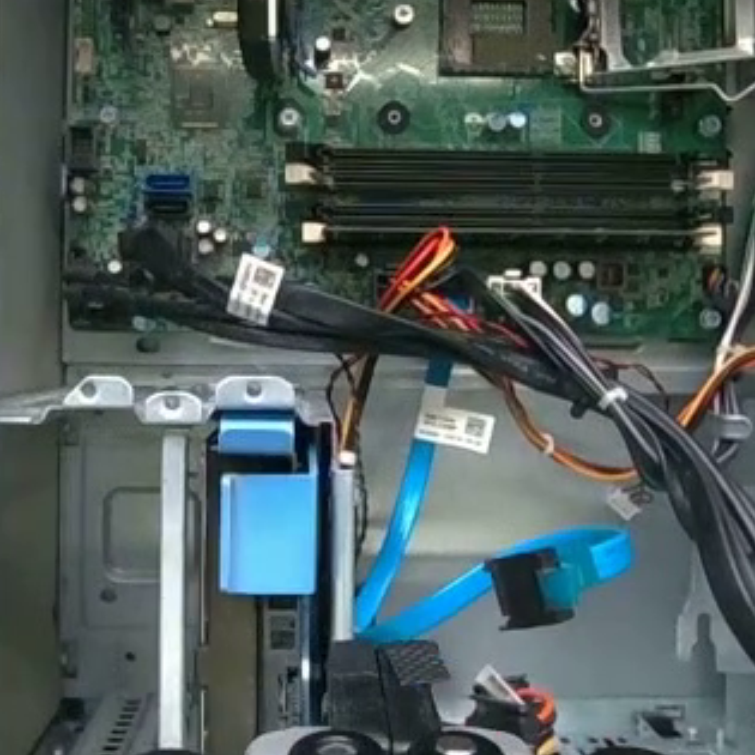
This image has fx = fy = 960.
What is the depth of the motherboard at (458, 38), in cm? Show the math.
True span ≈ 24.2 cm
Edges: (70, 38), (729, 38)
Span in pixels = 729 - 70 = 659 px
Distance from the camera = focal length · true span / span in pixels = 960 · 24.2 / 659 = 35.3 cm
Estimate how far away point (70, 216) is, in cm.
35.1
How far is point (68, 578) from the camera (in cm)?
36.1
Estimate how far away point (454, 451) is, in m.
0.37
